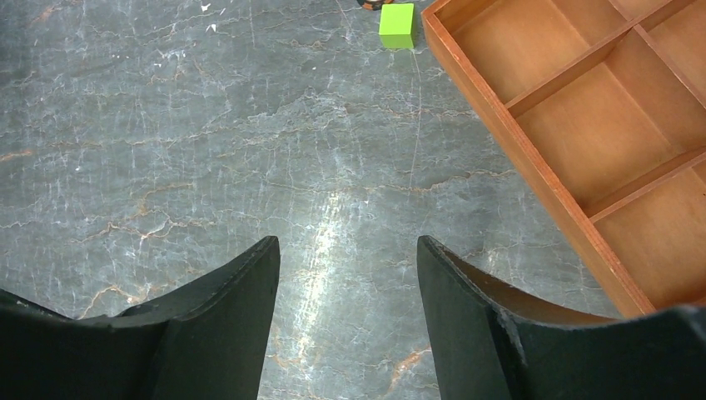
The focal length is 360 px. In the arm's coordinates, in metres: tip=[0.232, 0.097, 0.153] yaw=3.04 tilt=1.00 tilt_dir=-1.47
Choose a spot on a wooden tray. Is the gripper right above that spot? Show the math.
Wooden tray: pixel (577, 72)
Going straight down, the gripper lands at: (403, 237)
Error right in the image ≈ 0.122 m
Error up in the image ≈ 0.111 m
Image right, in the arm's axes = (cos(yaw), sin(yaw)) = (cos(3.04), sin(3.04)) = (-0.995, 0.101)
Image up, in the arm's axes = (-sin(yaw), cos(yaw)) = (-0.101, -0.995)
Move = error right · image right + error up · image up = 0.122 · (-0.995, 0.101) + 0.111 · (-0.101, -0.995) = (-0.133, -0.098) m
Goal = tip + move = (0.232, 0.097) + (-0.133, -0.098) = (0.099, -0.001) m
Length of the move = √((-0.133)² + (-0.098)²) = 0.165 m
Lined up (within 0.02 m)? 0.165 ≥ 0.02, so no
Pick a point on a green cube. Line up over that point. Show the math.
Green cube: pixel (395, 33)
Going straight down, the gripper lands at: (403, 237)
Error right in the image ≈ 0.000 m
Error up in the image ≈ 0.155 m
Image right, in the arm's axes = (cos(yaw), sin(yaw)) = (cos(3.04), sin(3.04)) = (-0.995, 0.101)
Image up, in the arm's axes = (-sin(yaw), cos(yaw)) = (-0.101, -0.995)
Move = error right · image right + error up · image up = 0.000 · (-0.995, 0.101) + 0.155 · (-0.101, -0.995) = (-0.016, -0.154) m
Goal = tip + move = (0.232, 0.097) + (-0.016, -0.154) = (0.216, -0.057) m
Length of the move = √((-0.016)² + (-0.154)²) = 0.155 m
Lined up already (within 0.02 m)? 0.155 ≥ 0.02, so no
